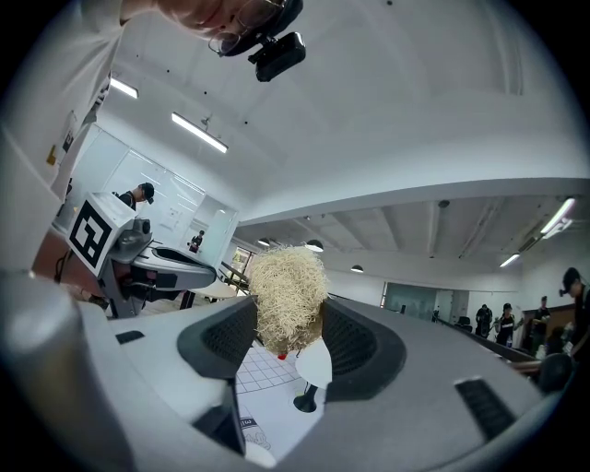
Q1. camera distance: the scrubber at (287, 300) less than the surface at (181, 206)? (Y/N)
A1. Y

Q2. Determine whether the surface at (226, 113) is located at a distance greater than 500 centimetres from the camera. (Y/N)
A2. N

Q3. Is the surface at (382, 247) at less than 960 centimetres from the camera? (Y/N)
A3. Y

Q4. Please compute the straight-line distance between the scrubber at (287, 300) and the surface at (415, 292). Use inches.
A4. 278.9 inches

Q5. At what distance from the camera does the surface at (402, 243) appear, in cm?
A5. The surface at (402, 243) sits about 463.0 centimetres away.

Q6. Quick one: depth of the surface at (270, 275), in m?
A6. 0.110 metres, roughly.

